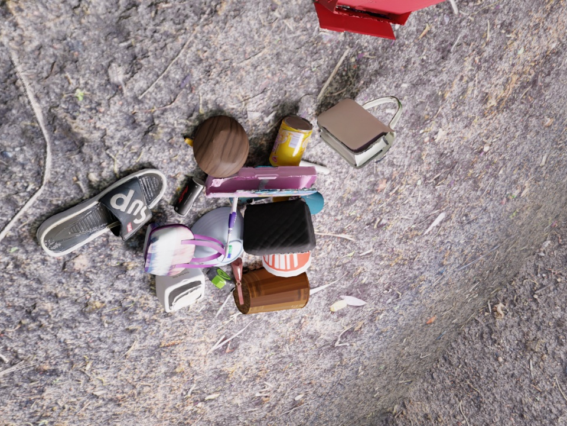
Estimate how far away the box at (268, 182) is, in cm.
112.5
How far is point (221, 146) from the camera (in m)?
1.021
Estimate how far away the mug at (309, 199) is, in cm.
128.9
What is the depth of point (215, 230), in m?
1.197
